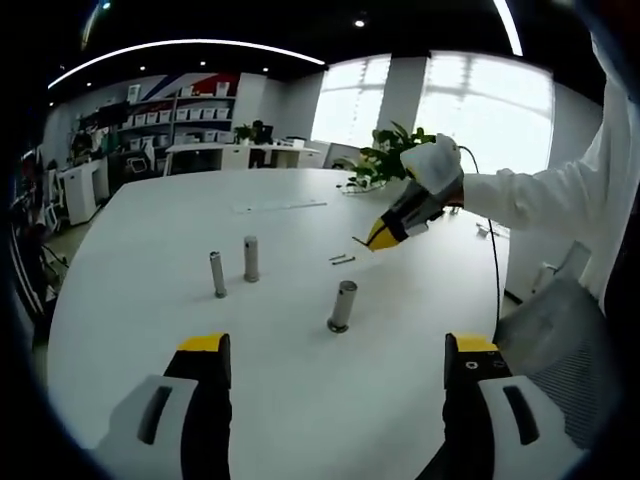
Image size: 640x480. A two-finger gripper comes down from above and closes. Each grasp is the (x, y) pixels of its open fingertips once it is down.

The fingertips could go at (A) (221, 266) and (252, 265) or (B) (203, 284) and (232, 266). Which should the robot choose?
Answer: B

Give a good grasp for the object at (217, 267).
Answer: [[207, 272], [227, 276]]

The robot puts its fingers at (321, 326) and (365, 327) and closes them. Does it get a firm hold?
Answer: No

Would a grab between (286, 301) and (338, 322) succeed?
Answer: No

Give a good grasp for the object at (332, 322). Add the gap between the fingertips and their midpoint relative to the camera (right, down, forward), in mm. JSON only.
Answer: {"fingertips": [[325, 301], [359, 311]], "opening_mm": 41, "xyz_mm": [10, 71, 234]}

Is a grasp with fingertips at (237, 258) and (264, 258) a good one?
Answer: Yes

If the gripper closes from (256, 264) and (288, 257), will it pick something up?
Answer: No

